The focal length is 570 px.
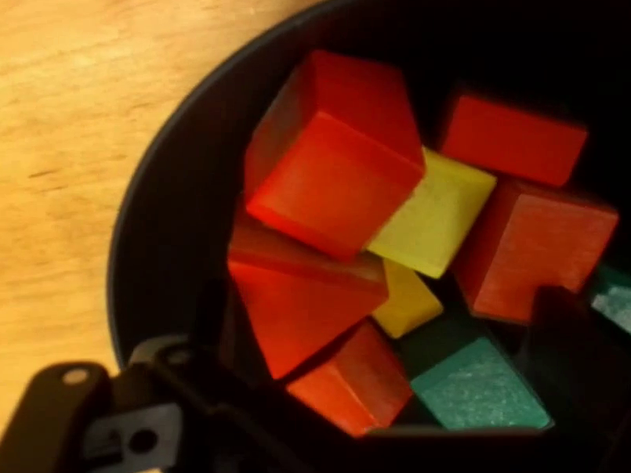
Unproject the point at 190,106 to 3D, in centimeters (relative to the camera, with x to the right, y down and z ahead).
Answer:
(-2.8, -3.0, 13.0)

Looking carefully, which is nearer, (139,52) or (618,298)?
(618,298)

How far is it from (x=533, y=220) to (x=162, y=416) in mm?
103

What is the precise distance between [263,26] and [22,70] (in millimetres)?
84

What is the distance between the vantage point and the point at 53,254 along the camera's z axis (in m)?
0.219

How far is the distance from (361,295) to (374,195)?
0.029 m

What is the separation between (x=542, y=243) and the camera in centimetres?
15.3

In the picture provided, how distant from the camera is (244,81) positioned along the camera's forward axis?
138 millimetres

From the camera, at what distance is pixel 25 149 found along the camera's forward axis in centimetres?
20.2

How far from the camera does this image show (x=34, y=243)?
21.8 cm

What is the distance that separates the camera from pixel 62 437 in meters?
0.087

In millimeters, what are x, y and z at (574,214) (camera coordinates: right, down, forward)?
(65, -5, 149)

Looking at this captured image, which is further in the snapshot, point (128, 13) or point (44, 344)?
point (44, 344)

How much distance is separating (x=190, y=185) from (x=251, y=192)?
2.0 centimetres

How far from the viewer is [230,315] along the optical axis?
0.451 ft

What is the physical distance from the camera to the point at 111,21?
181 millimetres

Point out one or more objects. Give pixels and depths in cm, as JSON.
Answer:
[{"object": "black bowl", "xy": [165, 229], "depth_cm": 15.7}]

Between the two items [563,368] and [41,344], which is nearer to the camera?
[563,368]
